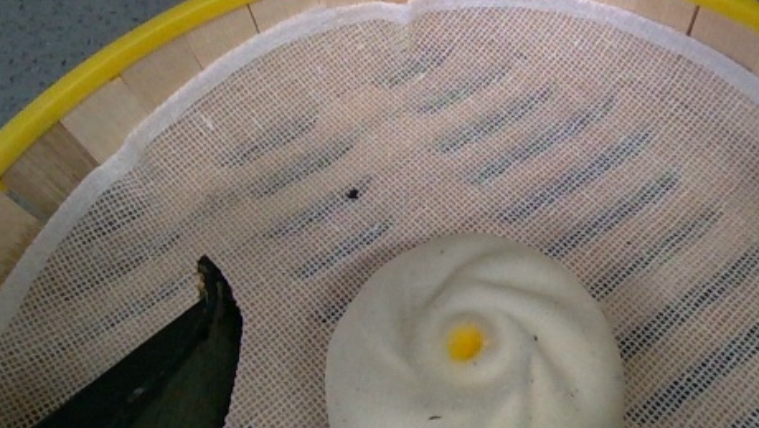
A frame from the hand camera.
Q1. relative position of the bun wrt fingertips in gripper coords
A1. 0.4 cm to the left, 1.8 cm down and 0.4 cm back, relative to the hand.

